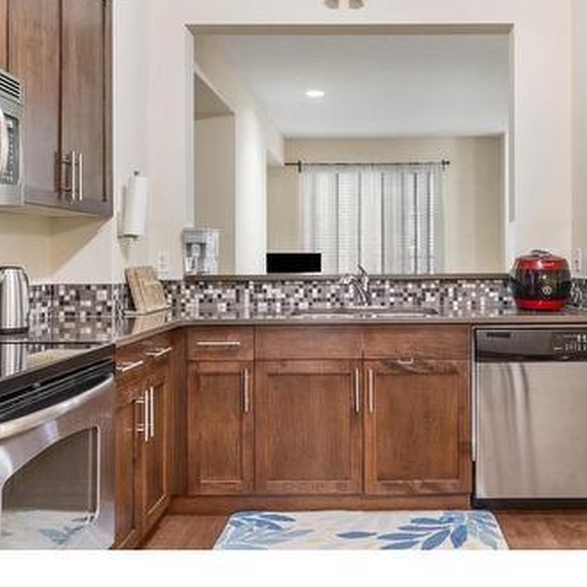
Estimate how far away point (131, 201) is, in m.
2.855
